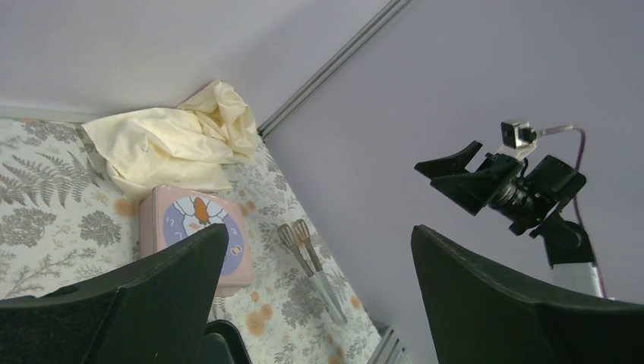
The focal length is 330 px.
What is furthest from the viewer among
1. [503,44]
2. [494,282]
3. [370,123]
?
[370,123]

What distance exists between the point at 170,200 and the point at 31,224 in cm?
18.6

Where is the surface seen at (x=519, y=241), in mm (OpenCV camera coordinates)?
(492, 141, 813)

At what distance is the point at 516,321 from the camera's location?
67mm

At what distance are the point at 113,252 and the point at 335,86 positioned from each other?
2.387 feet

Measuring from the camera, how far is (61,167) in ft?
1.697

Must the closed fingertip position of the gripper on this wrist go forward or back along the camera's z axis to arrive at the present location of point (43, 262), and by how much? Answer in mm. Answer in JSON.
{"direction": "forward", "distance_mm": 280}

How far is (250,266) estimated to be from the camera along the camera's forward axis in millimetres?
626

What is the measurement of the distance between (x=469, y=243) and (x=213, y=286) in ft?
2.831

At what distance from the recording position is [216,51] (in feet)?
2.201

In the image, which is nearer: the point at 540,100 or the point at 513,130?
the point at 513,130

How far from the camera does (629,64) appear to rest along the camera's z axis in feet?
2.286

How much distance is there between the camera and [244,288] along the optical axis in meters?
0.655

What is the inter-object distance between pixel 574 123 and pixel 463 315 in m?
0.864

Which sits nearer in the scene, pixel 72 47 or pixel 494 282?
pixel 494 282

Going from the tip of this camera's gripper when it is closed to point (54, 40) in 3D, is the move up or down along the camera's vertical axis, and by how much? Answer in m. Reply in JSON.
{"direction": "up", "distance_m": 0.231}

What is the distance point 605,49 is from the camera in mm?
712

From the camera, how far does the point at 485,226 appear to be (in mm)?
845

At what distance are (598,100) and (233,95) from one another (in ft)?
2.736

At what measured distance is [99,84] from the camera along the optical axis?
580 millimetres

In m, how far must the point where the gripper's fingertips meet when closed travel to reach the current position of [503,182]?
0.421

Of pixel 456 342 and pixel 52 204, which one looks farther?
pixel 52 204

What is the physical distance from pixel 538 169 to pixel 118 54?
0.722 metres

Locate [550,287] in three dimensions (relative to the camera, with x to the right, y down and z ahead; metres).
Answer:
(0.055, 0.025, 0.078)

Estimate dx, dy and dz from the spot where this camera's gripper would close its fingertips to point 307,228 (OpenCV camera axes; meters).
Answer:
(-0.046, 0.106, 0.796)

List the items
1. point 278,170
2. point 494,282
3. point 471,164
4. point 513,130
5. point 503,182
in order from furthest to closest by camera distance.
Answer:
1. point 278,170
2. point 471,164
3. point 513,130
4. point 503,182
5. point 494,282

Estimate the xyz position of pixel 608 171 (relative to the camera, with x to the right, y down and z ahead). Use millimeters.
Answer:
(637, -33, 720)
